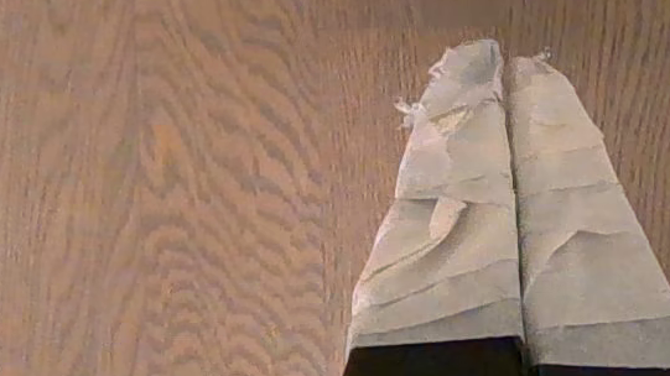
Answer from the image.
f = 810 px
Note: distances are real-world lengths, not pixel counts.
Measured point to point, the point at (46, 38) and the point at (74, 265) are 16.3 cm apart.
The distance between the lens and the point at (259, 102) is 56.4 cm.
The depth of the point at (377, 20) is 54.3 cm.
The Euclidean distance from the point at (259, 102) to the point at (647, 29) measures 27.0 cm.
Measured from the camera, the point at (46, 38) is 58.1 cm away.
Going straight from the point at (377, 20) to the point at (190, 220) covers 19.3 cm.
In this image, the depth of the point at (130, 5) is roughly 56.7 cm.
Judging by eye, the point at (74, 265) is 60.6 cm from the camera.
